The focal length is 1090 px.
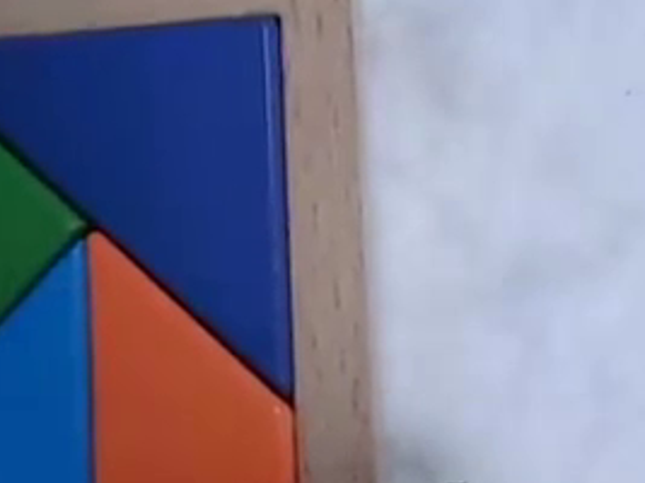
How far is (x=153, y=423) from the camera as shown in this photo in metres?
0.139

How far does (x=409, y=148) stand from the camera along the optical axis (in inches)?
5.82

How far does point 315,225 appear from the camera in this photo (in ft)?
0.462

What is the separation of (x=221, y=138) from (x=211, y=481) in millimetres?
43

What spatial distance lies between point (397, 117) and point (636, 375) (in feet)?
0.154

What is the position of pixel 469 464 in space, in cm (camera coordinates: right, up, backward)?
(1.9, -2.9, -13.9)

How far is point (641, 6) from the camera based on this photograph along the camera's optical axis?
0.144 metres

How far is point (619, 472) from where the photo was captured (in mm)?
134

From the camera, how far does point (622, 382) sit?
13.6 centimetres

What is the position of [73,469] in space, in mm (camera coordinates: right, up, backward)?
(-30, -28, -140)

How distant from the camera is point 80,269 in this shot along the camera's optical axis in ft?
0.473

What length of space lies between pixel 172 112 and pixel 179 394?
3.6cm

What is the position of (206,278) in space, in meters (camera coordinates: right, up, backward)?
(-0.014, -0.005, -0.141)

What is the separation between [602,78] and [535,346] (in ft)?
0.121

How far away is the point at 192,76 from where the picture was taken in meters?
0.146

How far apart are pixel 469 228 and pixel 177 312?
3.9 cm

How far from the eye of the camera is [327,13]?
0.146 metres
